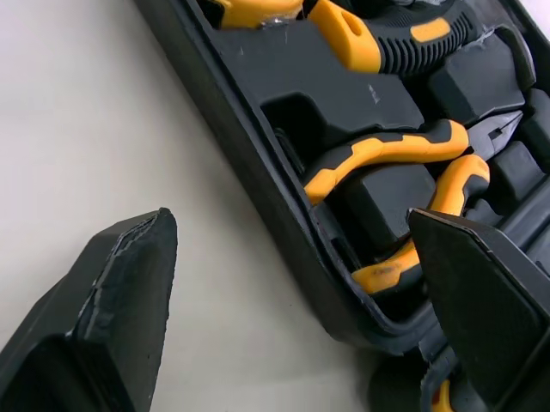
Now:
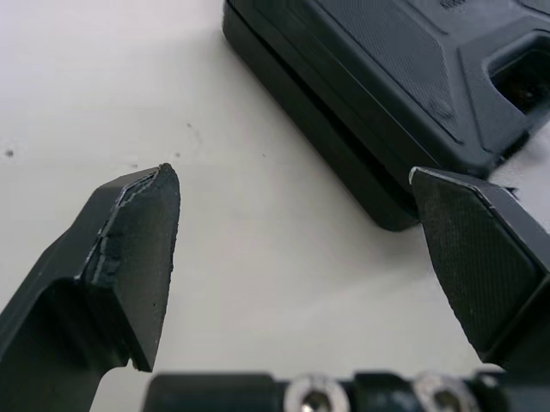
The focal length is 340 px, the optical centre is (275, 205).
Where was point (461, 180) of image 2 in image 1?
on the gripper
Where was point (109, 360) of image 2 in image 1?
on the gripper
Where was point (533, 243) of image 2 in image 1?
on the gripper
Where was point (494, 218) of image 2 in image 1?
on the gripper
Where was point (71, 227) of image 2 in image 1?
on the gripper
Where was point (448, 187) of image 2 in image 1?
on the gripper
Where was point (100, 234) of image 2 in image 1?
on the gripper
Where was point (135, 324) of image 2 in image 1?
on the gripper
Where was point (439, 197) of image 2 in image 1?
on the gripper
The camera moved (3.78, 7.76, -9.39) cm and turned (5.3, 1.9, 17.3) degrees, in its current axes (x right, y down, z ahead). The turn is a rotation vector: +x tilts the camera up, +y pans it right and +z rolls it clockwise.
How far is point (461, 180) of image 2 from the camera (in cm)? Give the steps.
In image 1: it moves with the camera, so can't triangulate
Depth by eye ≈ 7.5 cm
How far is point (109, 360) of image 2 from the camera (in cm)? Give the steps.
In image 1: it moves with the camera, so can't triangulate
Depth by eye ≈ 6.4 cm
